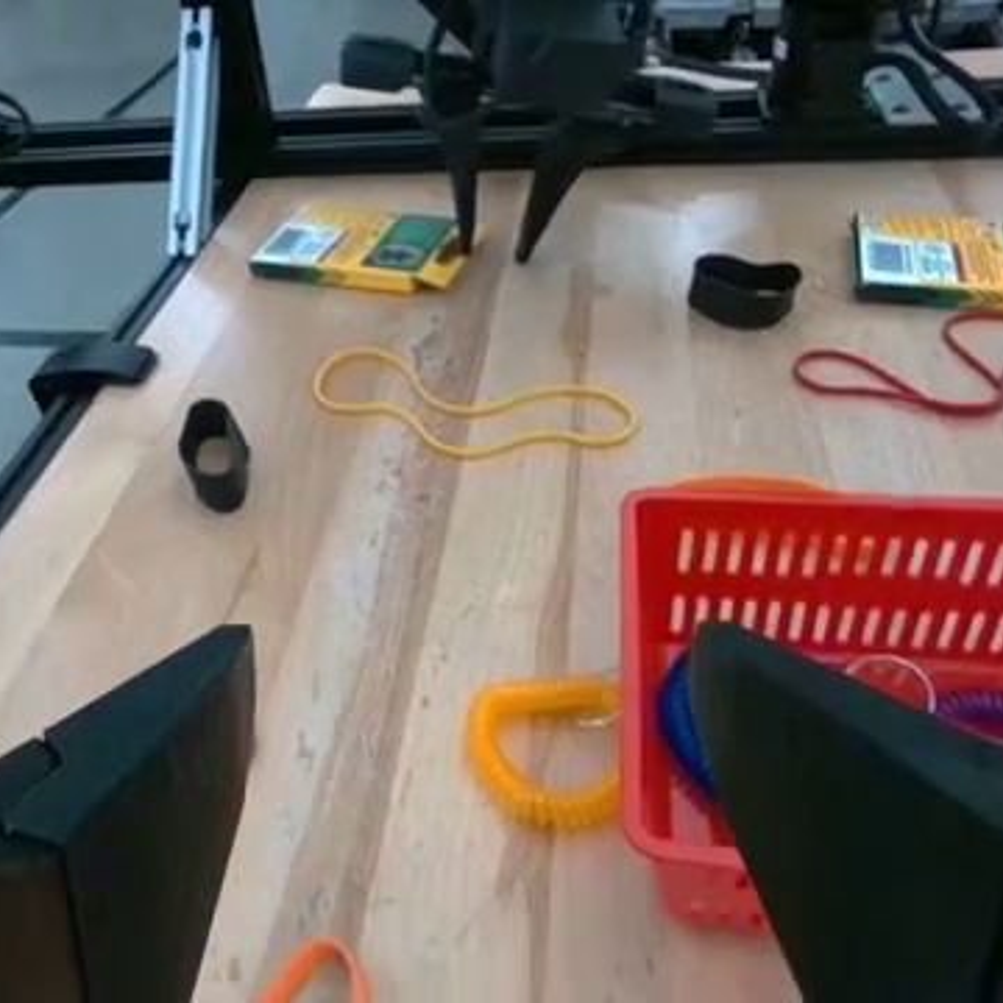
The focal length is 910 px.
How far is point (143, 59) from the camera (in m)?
3.249
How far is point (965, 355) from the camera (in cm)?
38.4
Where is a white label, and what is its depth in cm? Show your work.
Position in the image: (901, 263)
Edge pixels: (861, 258), (955, 264)
Size in pixels = √((955 - 861)² + (264 - 258)²) = 94 px
Actual size ≈ 4.2 cm
Depth = focal length × actual size / size in pixels = 910 × 4.2 / 94 = 40.7 cm
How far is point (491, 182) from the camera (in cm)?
56.8
